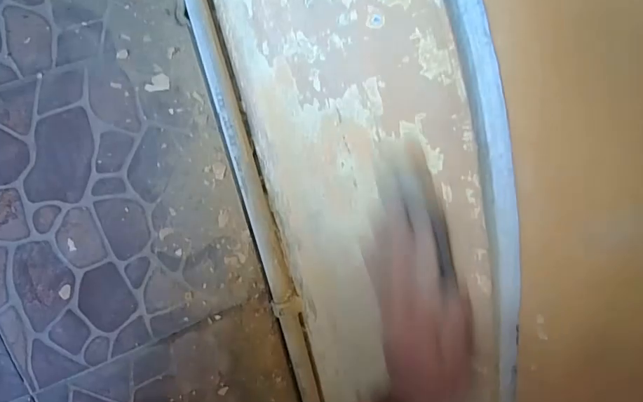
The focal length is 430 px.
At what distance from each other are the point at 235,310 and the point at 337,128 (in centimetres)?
24.2

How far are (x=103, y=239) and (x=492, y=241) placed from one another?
1.118 ft

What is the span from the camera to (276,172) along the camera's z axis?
0.437m

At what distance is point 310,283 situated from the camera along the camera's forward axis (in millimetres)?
457

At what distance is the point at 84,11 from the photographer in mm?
349

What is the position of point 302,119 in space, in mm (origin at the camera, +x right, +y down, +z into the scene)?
(-15, -72, 375)

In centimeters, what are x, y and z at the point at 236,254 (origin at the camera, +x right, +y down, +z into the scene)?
(-9.3, 5.8, 46.1)

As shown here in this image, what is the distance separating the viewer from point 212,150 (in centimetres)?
44.1

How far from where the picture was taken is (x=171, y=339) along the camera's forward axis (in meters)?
0.422

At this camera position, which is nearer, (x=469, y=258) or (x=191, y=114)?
(x=469, y=258)

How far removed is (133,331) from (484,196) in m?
0.351

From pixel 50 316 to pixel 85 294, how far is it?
0.042m

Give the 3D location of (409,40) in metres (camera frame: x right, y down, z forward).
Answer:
(0.059, -0.106, 0.266)

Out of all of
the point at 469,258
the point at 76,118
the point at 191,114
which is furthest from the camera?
the point at 191,114

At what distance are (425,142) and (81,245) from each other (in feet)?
1.038

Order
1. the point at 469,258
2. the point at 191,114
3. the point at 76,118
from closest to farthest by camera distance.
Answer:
the point at 469,258, the point at 76,118, the point at 191,114

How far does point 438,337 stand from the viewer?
11.18 inches

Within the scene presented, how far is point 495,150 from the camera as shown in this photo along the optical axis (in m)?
0.258

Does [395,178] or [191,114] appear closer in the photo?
[395,178]

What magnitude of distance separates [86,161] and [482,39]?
0.346 meters

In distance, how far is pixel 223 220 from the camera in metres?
0.449

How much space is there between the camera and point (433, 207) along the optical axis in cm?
28.5
